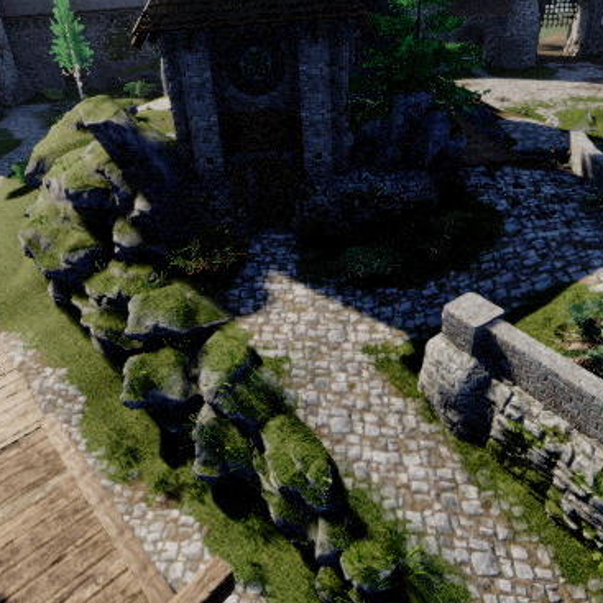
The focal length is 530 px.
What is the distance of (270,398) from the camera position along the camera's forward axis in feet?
46.4

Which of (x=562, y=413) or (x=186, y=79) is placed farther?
(x=186, y=79)

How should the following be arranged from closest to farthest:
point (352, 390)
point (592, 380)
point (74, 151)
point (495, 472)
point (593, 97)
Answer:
point (592, 380)
point (495, 472)
point (352, 390)
point (74, 151)
point (593, 97)

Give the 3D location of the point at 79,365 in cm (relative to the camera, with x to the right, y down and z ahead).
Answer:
(-746, 203, 1786)

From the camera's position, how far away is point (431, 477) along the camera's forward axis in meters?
12.9

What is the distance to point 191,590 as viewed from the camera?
6416 millimetres

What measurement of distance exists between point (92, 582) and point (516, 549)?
8.91 m

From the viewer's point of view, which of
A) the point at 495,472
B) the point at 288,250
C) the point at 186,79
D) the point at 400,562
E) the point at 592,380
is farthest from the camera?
the point at 288,250

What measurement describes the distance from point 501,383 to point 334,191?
8.71 m

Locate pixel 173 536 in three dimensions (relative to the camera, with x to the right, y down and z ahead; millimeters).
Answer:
(-3106, 5481, 13491)

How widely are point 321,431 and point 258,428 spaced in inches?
62.4

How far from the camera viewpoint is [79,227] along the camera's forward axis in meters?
18.6

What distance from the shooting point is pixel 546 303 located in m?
14.0

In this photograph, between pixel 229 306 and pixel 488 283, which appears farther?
pixel 229 306

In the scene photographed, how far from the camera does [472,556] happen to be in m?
11.8

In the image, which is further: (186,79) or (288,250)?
(288,250)

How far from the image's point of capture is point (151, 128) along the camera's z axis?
18098 mm

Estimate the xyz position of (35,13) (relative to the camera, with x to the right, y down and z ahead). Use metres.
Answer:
(-28.05, -30.20, 50.29)

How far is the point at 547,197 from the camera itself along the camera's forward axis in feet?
56.4

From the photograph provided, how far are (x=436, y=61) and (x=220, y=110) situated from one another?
7956 millimetres

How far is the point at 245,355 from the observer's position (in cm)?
1476

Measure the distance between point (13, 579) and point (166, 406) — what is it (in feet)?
28.8

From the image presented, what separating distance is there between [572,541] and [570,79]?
44.0 metres
